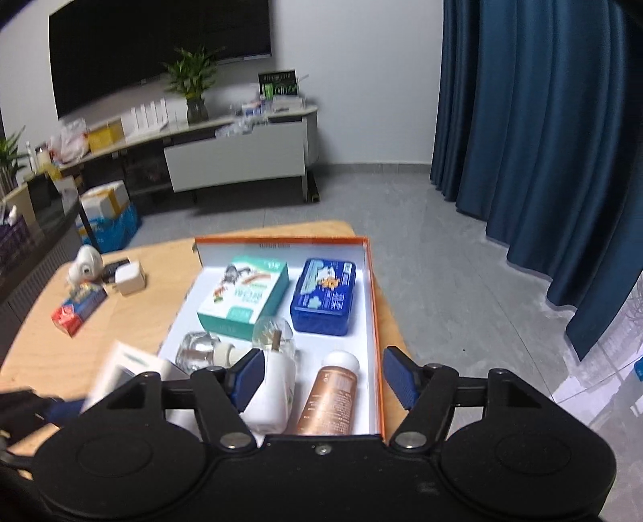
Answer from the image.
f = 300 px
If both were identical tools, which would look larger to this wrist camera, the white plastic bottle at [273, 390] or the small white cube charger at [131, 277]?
the white plastic bottle

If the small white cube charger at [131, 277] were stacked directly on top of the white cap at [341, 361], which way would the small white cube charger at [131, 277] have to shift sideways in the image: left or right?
right

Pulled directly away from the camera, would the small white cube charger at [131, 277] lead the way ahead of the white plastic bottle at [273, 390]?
yes

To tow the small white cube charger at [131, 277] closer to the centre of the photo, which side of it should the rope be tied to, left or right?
right

